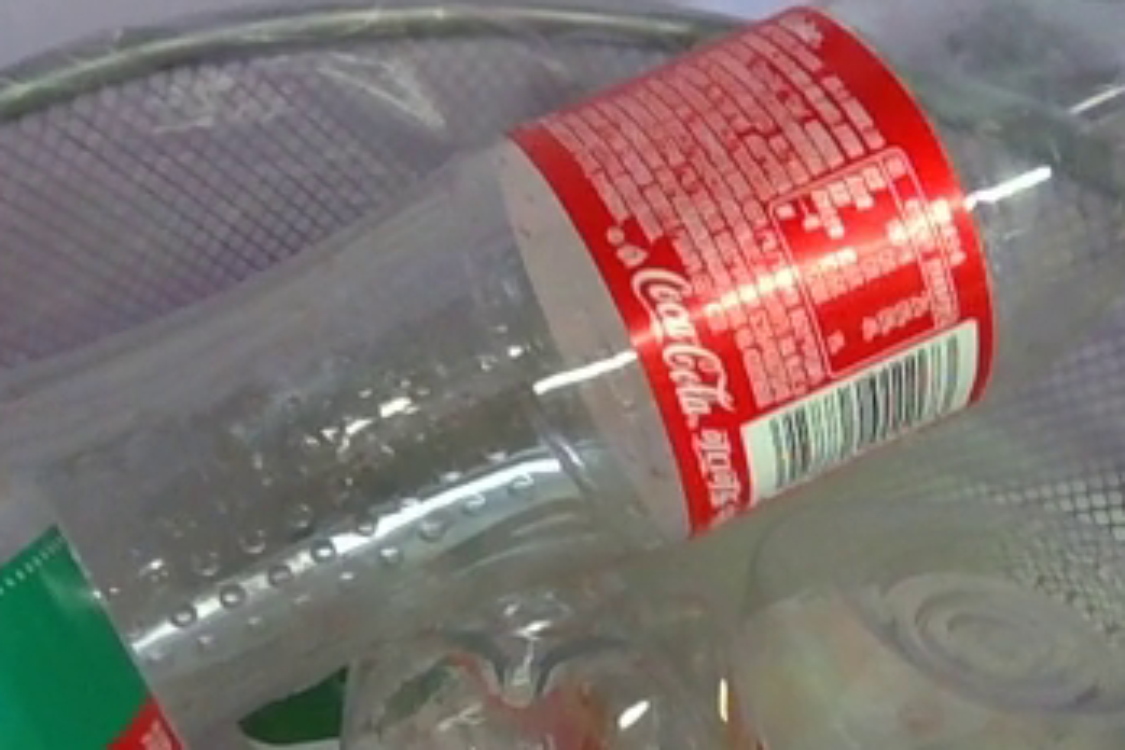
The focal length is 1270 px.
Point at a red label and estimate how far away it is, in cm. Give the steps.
Location: (761, 195)
Endpoints: (689, 56), (868, 447)
Apparent size = √((868 - 689)² + (447 - 56)²) = 430 px
Actual size ≈ 5.7 cm
Distance from the camera = focal length · actual size / apparent size = 1270 · 5.7 / 430 = 16.8 cm
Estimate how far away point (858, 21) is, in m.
0.169
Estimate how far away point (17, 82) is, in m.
0.190
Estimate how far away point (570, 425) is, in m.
0.156
